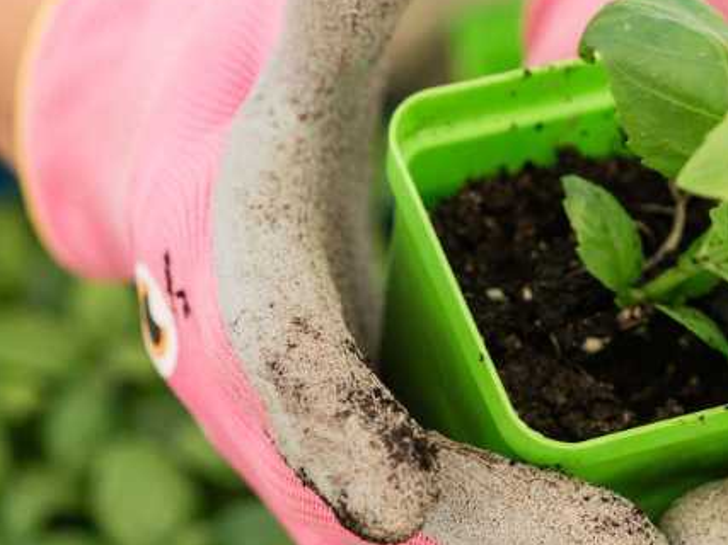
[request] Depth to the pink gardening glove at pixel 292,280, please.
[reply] about 52.0 centimeters
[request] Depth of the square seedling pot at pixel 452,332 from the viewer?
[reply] about 51.8 centimeters
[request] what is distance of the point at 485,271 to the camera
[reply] about 55.1 centimeters
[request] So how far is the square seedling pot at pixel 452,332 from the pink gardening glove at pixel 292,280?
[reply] about 3.4 centimeters
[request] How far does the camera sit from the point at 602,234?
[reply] about 52.2 centimeters
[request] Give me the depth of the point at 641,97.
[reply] about 50.0 centimeters
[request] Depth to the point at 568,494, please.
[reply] about 51.0 centimeters
